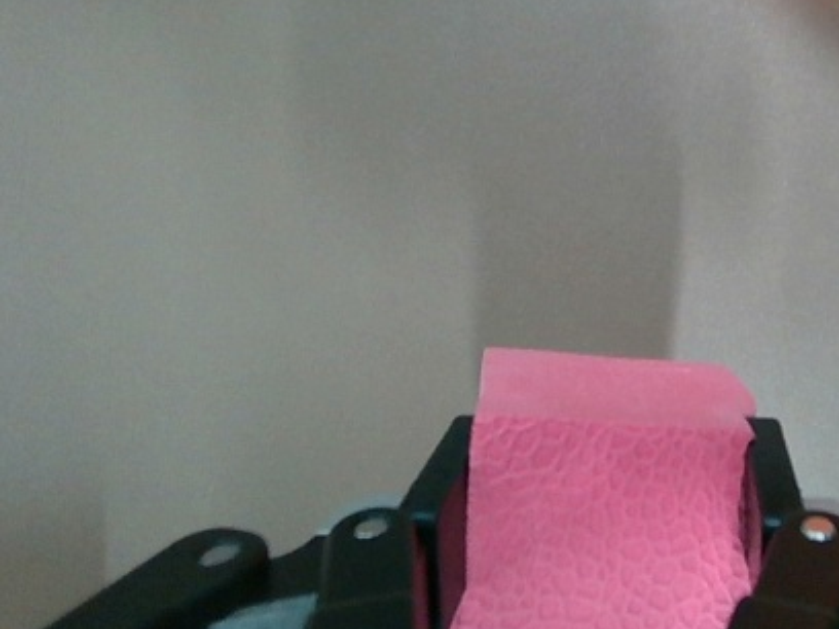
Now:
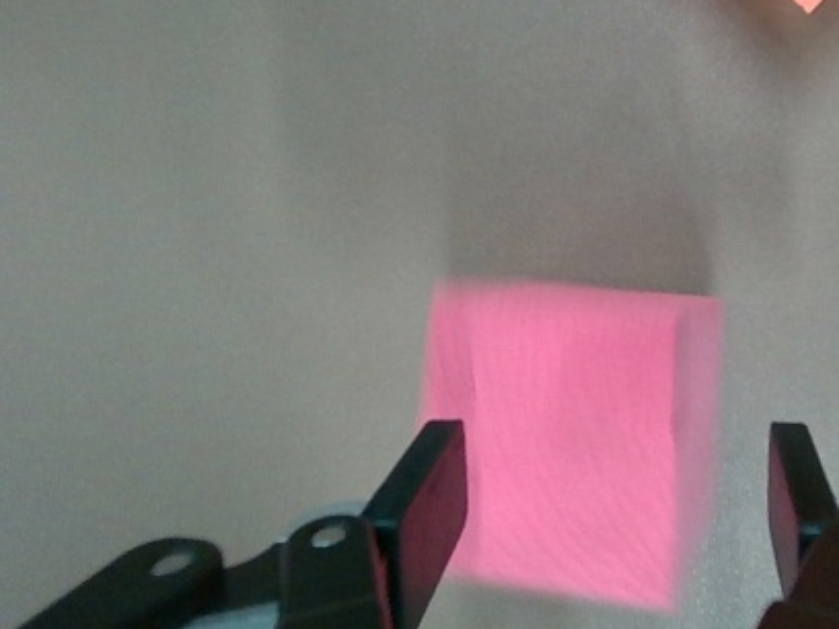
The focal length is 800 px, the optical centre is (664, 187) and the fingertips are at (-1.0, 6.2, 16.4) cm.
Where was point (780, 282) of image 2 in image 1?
[824, 239]
